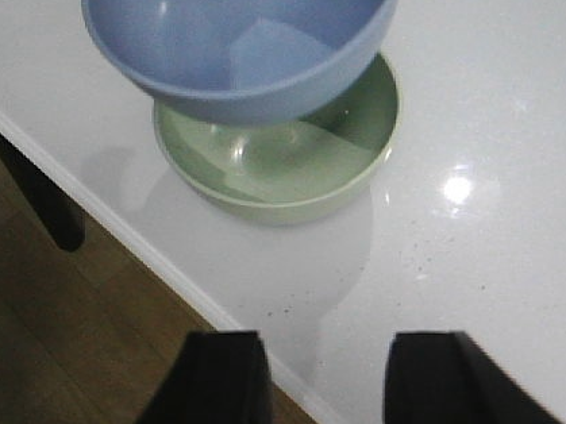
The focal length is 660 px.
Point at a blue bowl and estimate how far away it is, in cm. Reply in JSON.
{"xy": [249, 22], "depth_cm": 32.9}
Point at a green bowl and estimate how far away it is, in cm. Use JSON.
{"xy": [291, 172], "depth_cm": 39.7}
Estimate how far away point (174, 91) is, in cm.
24.7
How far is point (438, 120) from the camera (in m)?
0.420
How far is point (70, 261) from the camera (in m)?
1.275
